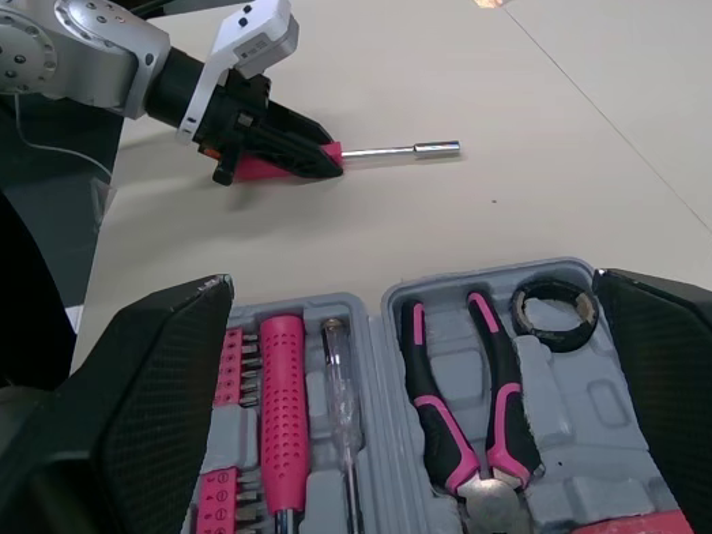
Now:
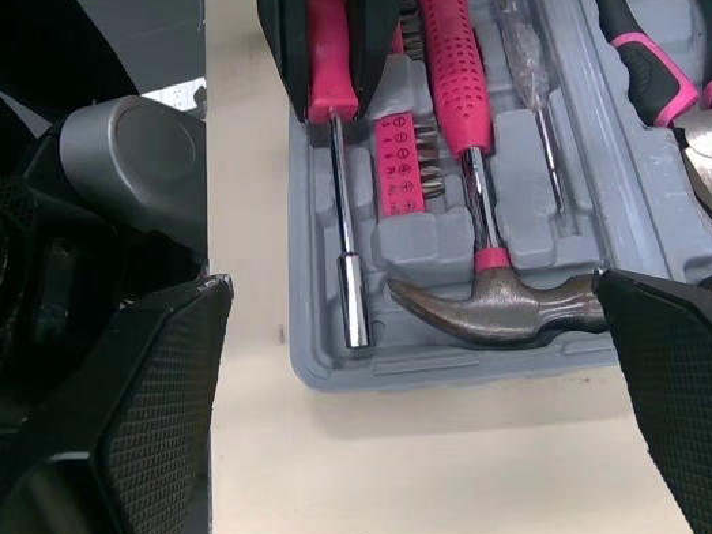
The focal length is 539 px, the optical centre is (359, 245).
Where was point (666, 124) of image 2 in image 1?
[451, 492]
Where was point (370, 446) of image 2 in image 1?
out of view
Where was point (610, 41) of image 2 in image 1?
[412, 401]
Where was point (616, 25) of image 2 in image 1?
[418, 384]
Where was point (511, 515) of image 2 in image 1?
out of view
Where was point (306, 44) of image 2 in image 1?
hidden
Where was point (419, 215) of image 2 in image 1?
out of view
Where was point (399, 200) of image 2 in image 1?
out of view
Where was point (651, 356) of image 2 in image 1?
on the gripper
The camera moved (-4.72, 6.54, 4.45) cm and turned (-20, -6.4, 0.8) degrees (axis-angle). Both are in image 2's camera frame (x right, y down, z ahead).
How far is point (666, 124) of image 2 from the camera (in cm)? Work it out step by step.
In image 1: (451, 492)
Lens distortion: small
Without the rotation = (451, 492) rotated by (20, 6.4, -0.8) degrees = (506, 290)
Parallax in y = 290 − 124 = 166 px
Pixels from centre = 290 − 245 = 45 px
Depth = (focal length × move down − pixels from centre × move ahead) ÷ parallax = (539 × 6.54 − 45 × 4.45) ÷ 166 = (3525.06 − 200.25) ÷ 166 = 3324.81 ÷ 166 = 20.0 cm
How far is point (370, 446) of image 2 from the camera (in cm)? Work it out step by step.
In image 1: out of view, so can't triangulate
Estimated depth ≈ 19.1 cm
